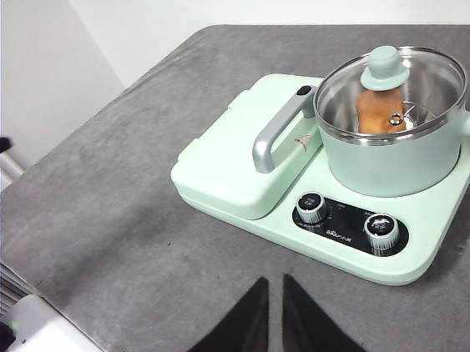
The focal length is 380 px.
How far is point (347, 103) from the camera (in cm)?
44.9
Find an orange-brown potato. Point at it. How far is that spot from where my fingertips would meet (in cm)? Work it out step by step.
Where the fingertips would meet: pixel (276, 289), depth ≈ 12.3 cm
Orange-brown potato: pixel (376, 106), depth ≈ 39.9 cm
Ahead = object depth - fingertip depth = 39.9 - 12.3 = 27.6 cm
Right of the fingertips ≈ 10.7 cm
Down from the fingertips ≈ -12.8 cm
Straight-line distance = √(ahead² + right² + down²) = √(27.6² + 10.7² + (-12.8)²) = 32.3 cm
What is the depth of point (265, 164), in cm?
45.0
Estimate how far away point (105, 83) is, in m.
1.542
